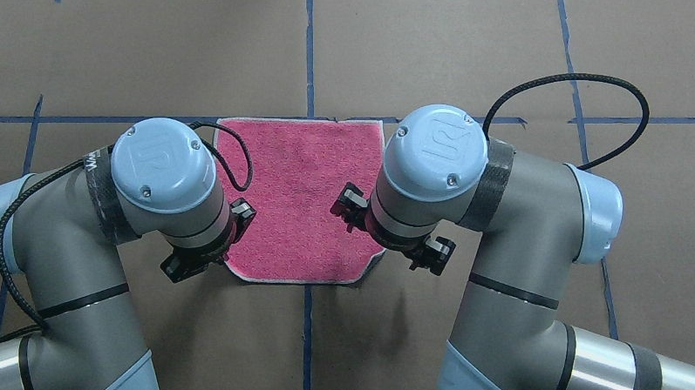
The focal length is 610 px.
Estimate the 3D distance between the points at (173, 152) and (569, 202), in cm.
31.6
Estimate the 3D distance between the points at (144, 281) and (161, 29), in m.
0.396
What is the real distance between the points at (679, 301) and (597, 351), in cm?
41.0
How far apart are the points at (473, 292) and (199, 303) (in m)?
0.418
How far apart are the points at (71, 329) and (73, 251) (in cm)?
6.2
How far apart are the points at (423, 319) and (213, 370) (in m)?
0.277
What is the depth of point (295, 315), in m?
0.793
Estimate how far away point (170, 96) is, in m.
0.908
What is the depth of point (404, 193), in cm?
50.5
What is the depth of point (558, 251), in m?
0.486
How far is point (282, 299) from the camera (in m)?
0.800
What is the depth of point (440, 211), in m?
0.510
